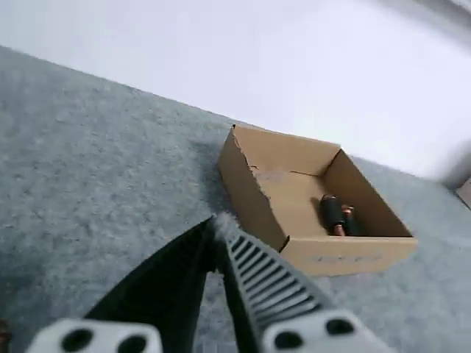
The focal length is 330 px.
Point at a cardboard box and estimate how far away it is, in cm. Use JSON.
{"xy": [277, 174], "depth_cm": 40.9}
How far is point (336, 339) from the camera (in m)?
0.070
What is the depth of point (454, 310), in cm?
33.2
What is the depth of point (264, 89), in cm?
47.8
